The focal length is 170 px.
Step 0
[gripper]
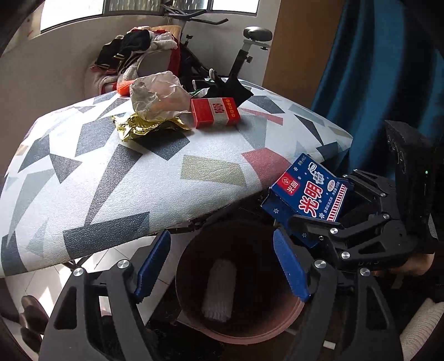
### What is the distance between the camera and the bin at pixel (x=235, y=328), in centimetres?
27.0

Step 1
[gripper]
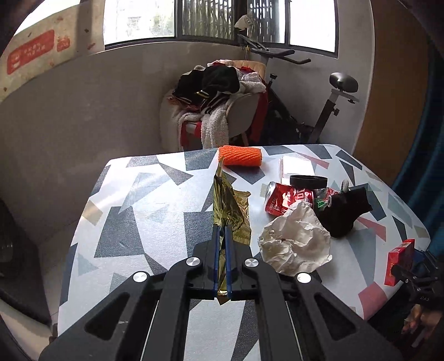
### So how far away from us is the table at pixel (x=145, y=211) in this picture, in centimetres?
34.0

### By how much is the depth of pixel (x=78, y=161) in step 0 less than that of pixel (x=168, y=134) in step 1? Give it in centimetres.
84.0

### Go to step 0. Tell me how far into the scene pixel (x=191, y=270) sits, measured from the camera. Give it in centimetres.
31.3

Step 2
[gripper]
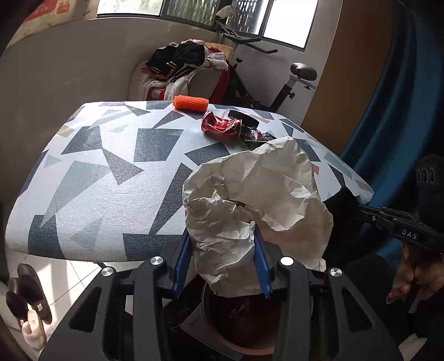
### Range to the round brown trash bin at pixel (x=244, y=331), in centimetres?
34.9

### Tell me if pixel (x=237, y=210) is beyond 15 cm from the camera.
No

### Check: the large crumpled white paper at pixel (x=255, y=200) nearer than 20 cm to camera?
Yes

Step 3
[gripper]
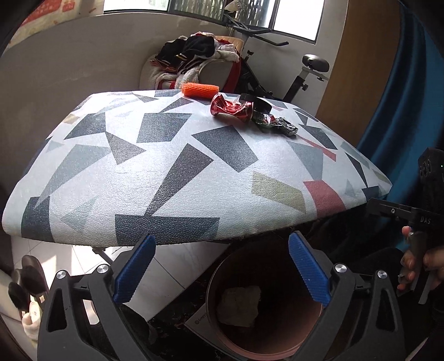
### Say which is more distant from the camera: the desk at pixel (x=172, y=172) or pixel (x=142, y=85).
pixel (x=142, y=85)

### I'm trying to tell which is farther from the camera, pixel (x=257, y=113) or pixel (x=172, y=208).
pixel (x=257, y=113)

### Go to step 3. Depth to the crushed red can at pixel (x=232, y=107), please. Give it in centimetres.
36.6

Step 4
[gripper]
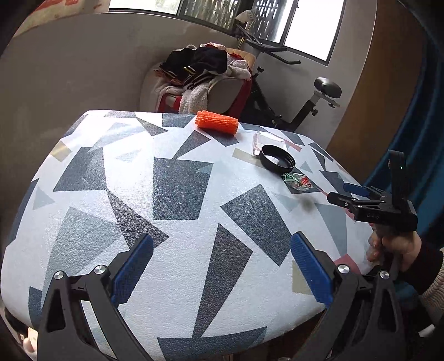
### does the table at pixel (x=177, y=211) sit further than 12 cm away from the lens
Yes

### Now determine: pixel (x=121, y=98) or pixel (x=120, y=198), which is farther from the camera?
pixel (x=121, y=98)

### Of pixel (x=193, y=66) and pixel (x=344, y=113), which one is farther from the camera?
pixel (x=193, y=66)

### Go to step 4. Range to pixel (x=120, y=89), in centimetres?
83.6

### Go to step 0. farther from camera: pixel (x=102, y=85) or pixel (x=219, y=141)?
pixel (x=102, y=85)

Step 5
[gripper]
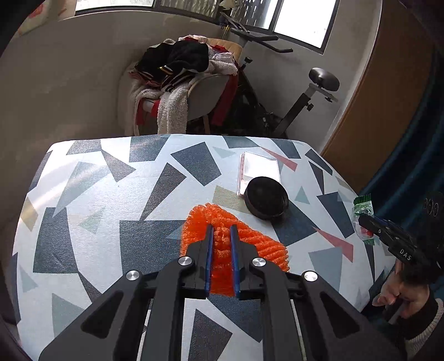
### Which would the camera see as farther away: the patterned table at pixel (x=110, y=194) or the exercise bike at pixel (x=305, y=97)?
exercise bike

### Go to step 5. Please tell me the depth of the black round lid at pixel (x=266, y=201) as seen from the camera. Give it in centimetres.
32.7

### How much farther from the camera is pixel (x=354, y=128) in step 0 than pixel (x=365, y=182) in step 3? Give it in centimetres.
14.6

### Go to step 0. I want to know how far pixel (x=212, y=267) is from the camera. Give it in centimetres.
39.3

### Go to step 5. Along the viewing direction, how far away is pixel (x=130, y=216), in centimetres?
25.6

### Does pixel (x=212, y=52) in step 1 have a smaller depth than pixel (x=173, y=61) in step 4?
No

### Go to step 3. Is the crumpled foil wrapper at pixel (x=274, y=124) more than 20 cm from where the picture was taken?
Yes

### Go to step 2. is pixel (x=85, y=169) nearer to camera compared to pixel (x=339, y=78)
Yes

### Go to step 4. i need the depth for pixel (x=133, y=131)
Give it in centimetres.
37.1

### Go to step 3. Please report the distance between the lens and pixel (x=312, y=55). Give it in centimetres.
80.5

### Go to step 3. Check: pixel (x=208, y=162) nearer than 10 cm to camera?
No

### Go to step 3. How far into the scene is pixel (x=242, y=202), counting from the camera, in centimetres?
21.1

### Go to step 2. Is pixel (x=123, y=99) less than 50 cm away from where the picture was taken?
No

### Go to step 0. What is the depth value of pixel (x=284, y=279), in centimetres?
34.1

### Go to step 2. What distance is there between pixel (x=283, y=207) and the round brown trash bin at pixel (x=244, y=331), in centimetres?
45.7

